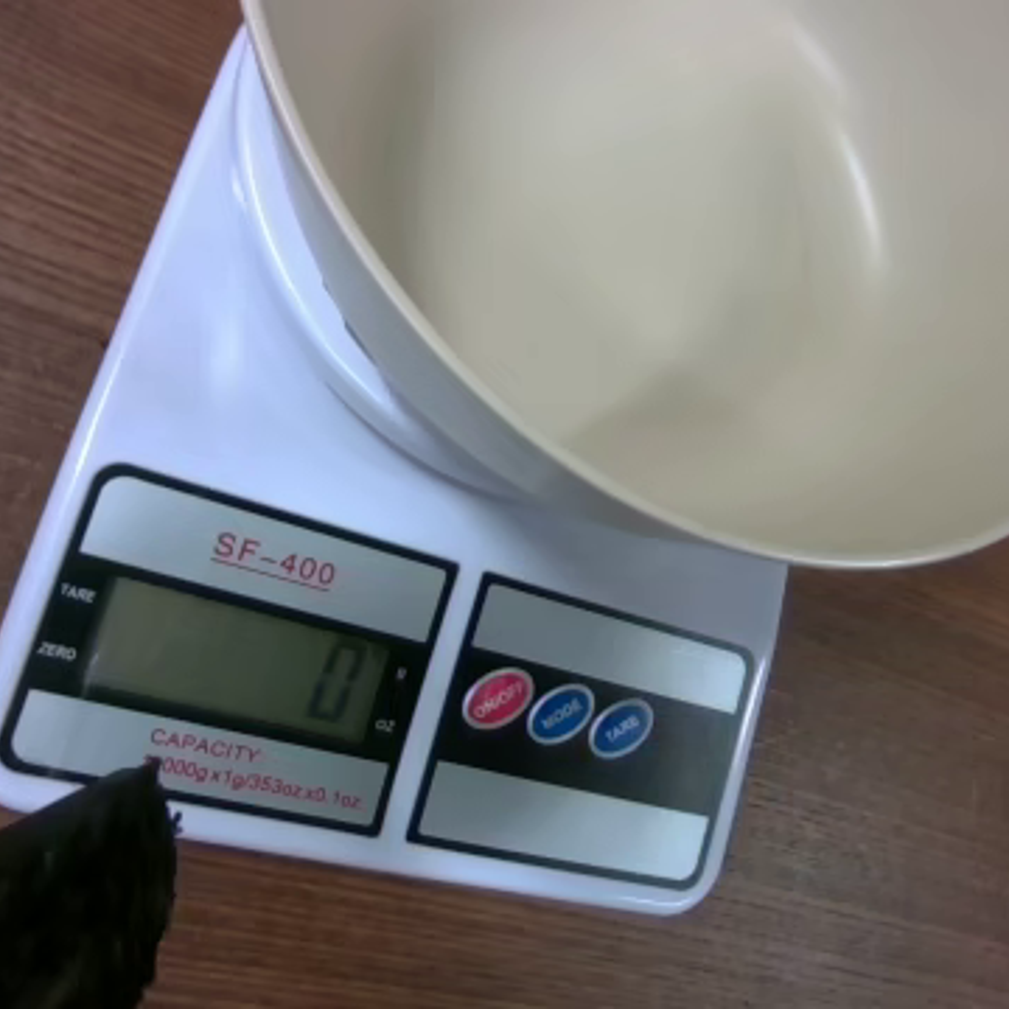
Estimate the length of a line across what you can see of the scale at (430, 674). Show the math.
Actual size ≈ 14.9 cm
Edges: (86, 406), (766, 661)
Size in pixels = √((766 − 86)² + (661 − 406)²) = 726 px
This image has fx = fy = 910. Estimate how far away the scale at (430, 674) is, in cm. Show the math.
Distance from the camera = focal length × actual size / size in pixels = 910 × 14.9 / 726 = 18.7 cm
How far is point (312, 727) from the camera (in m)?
0.173
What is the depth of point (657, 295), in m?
0.196
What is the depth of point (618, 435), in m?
0.182
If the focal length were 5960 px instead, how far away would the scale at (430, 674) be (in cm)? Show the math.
Distance from the camera = focal length × actual size / size in pixels = 5960 × 14.9 / 726 = 122.3 cm
